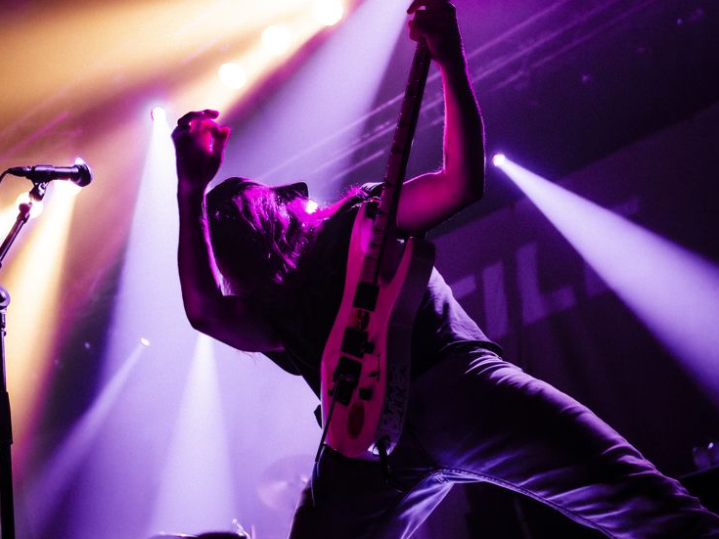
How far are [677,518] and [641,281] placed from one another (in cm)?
487

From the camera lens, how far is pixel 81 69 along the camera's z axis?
20.0 ft

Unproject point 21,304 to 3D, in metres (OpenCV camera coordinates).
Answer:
(-3.91, 0.41, 8.06)

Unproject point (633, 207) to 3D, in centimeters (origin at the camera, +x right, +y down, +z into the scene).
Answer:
(242, -54, 630)

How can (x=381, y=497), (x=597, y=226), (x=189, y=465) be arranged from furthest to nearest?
(x=189, y=465) > (x=597, y=226) > (x=381, y=497)

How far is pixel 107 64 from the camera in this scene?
6.04 m

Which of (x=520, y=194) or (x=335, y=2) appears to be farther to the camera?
(x=520, y=194)

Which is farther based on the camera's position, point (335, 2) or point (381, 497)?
point (335, 2)

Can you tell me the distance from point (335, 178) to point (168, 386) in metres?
3.38

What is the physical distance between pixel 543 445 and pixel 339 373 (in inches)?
23.5

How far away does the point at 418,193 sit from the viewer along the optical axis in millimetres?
2235

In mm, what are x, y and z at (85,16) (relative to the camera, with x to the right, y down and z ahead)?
(-2246, -2075, 5753)

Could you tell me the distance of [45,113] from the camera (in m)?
6.38

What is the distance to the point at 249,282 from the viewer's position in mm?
2472

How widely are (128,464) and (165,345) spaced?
1461mm

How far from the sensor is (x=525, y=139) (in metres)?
6.77

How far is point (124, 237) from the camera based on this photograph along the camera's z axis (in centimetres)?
806

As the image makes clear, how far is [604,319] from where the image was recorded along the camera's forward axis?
6.15 meters

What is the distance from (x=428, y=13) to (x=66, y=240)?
6701 mm

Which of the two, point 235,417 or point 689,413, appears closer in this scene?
point 689,413

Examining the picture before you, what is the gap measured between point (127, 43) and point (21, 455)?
5339mm

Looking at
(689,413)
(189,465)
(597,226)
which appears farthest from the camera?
(189,465)

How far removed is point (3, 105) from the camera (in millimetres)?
6247
